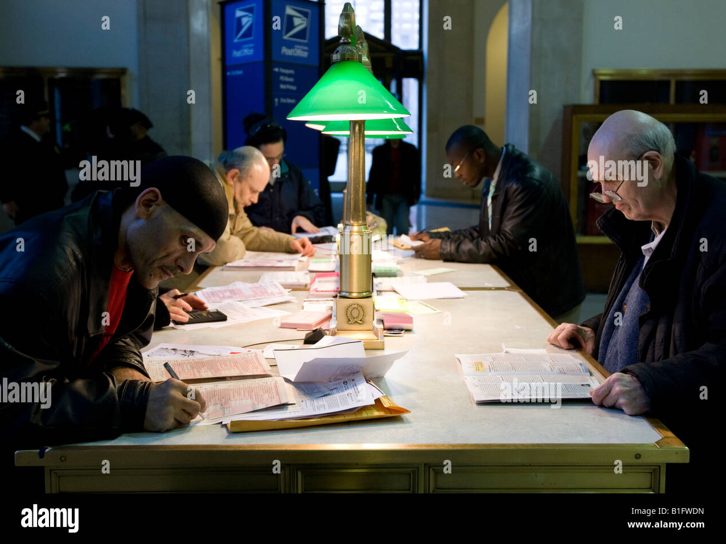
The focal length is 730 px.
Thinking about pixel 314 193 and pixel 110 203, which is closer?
pixel 110 203

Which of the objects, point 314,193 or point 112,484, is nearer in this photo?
point 112,484

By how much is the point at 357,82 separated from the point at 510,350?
102cm

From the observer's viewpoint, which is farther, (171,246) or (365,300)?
(365,300)

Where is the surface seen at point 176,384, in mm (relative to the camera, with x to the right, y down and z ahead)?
(-457, 276, 1795)

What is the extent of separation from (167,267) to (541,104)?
18.9ft

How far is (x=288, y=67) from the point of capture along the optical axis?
7.00 meters

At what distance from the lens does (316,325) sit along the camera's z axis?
2.82m

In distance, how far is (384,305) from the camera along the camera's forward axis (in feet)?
10.2

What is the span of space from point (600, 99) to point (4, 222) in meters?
6.29

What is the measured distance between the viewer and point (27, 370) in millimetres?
1575

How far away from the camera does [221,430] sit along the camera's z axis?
5.81 ft

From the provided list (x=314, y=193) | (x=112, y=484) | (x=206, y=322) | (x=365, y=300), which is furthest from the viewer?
(x=314, y=193)

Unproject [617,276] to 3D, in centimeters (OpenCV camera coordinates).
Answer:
(90, 2, 259)

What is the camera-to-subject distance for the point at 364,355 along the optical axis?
2164mm

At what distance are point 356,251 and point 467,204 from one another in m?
13.0

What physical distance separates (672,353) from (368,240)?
994 millimetres

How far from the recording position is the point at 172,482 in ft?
5.46

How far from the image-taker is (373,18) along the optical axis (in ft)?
54.0

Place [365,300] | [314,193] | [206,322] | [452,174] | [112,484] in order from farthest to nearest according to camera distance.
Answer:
[314,193], [452,174], [206,322], [365,300], [112,484]

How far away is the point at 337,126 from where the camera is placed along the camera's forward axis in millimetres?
3316

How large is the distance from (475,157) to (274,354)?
100 inches

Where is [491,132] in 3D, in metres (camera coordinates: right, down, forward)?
(2.68, -2.91, 15.29)
